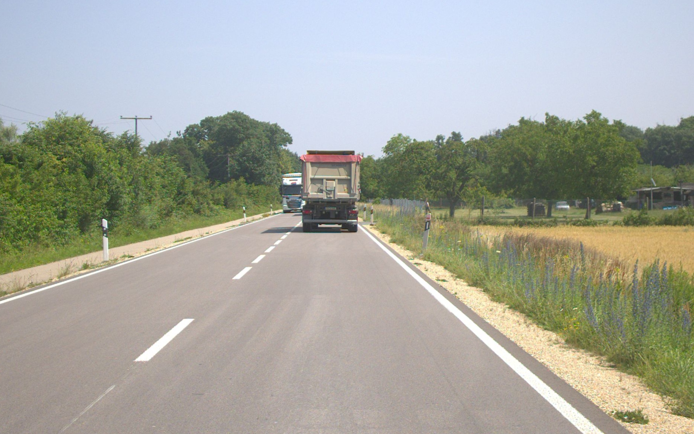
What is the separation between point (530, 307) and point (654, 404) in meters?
8.19

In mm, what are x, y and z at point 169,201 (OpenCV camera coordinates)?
(-9739, -859, 70862)

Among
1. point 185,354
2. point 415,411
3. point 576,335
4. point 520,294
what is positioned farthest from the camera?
point 520,294

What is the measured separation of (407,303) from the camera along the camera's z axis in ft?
61.5

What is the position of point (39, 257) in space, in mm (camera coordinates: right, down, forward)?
(-8970, 1174, 37589)

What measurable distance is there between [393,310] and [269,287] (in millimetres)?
4712

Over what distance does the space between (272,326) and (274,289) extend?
5.84 metres

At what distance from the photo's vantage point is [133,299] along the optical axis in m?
19.8

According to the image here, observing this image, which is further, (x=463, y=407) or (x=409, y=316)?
(x=409, y=316)

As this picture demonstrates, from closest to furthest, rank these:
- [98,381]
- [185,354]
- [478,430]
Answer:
1. [478,430]
2. [98,381]
3. [185,354]

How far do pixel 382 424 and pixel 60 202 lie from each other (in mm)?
35167

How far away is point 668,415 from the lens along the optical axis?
967 cm

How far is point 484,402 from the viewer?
9.65 meters

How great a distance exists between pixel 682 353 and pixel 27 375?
5959 mm

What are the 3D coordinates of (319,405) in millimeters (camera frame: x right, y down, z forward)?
(-204, 1389, 9591)

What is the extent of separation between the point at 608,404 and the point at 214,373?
339cm

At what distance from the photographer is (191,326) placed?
15.1m

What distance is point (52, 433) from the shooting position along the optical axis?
838 centimetres

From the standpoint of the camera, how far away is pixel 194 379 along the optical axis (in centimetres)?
1081

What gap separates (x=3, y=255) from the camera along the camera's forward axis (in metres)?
35.3

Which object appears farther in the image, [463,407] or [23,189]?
[23,189]

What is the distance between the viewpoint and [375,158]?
183 ft

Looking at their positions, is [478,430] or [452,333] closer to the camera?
[478,430]
